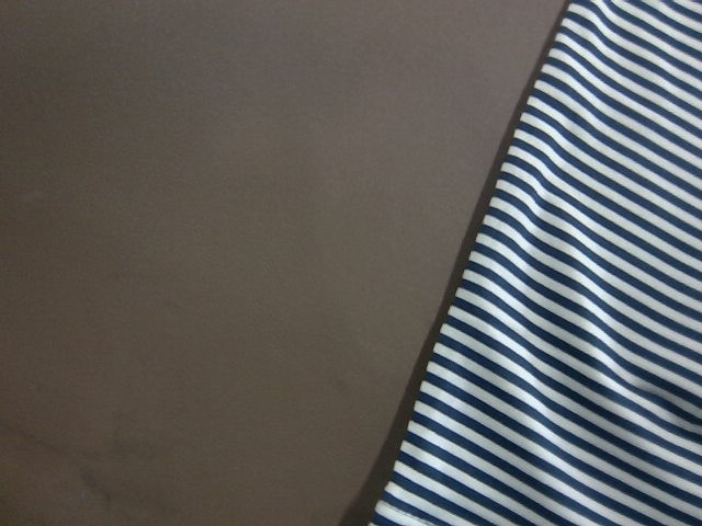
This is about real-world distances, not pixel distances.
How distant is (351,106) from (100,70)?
92 millimetres

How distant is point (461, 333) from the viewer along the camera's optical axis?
16.5 cm

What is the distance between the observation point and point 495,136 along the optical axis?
0.175 meters

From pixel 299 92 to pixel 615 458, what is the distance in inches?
6.27

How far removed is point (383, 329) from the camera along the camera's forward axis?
6.63 inches

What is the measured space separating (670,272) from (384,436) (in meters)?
0.108

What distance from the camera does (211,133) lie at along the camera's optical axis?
17.8 centimetres

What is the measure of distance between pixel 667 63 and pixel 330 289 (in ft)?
0.466

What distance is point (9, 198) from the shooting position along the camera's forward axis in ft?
0.584

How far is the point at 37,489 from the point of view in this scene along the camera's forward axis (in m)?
0.165

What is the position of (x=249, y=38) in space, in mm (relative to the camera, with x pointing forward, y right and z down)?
(182, -36, -81)

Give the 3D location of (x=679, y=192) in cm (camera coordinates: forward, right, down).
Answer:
(17.0, 11.0, -2.5)

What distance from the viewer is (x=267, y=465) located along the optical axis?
0.164 metres

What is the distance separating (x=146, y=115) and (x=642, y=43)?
0.581 feet

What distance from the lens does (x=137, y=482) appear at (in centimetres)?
16.4

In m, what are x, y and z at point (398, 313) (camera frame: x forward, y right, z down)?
(0.169, 0.016, 0.016)

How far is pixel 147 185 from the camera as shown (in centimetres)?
17.7

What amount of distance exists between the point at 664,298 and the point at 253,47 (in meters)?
0.164
